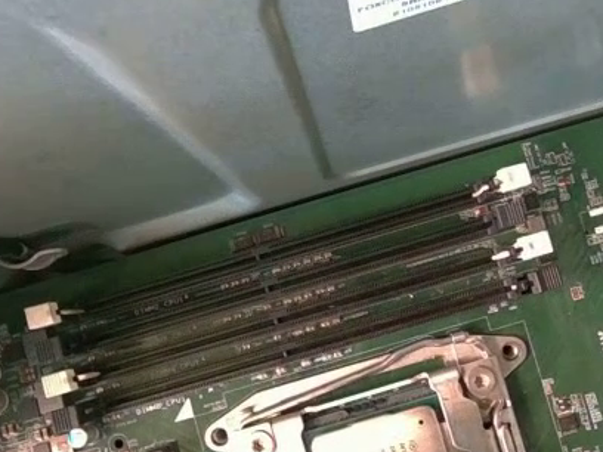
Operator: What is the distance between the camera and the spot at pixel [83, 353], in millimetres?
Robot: 184 mm
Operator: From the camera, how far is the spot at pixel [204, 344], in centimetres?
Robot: 18.4 cm
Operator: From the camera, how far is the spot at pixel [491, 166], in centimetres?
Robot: 18.1 cm
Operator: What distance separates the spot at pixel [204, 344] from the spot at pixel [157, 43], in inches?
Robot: 4.8 in
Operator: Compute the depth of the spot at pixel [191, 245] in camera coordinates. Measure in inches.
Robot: 7.5 in
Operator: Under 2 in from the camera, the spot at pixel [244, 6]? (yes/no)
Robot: no
